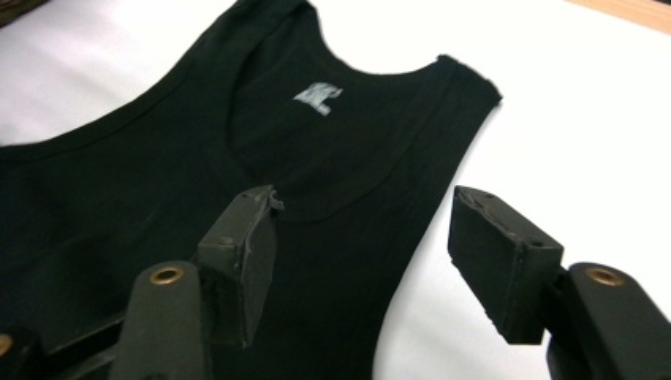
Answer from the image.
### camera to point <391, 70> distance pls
25.1 cm.

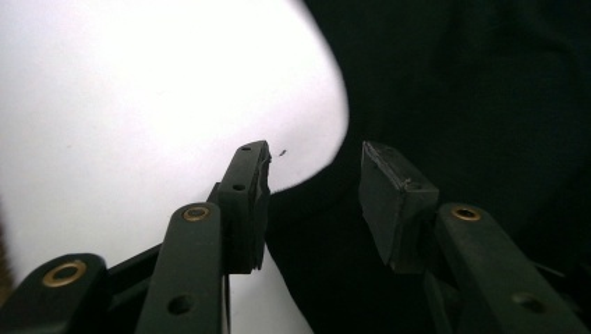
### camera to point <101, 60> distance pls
16.6 cm.

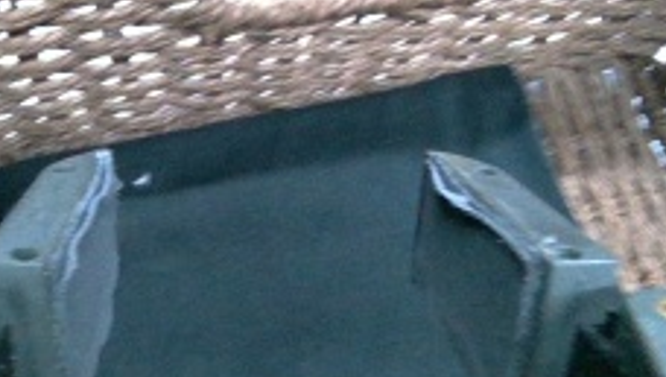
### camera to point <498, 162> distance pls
22.6 cm.

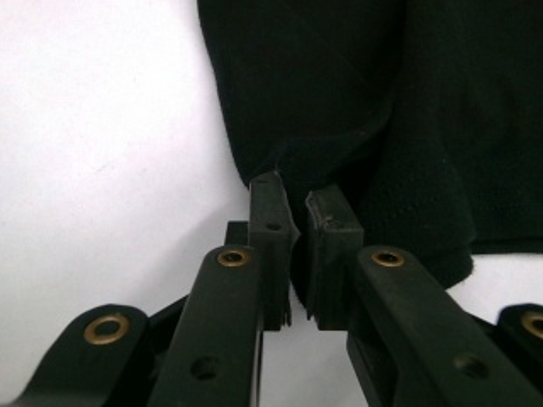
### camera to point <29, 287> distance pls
11.9 cm.

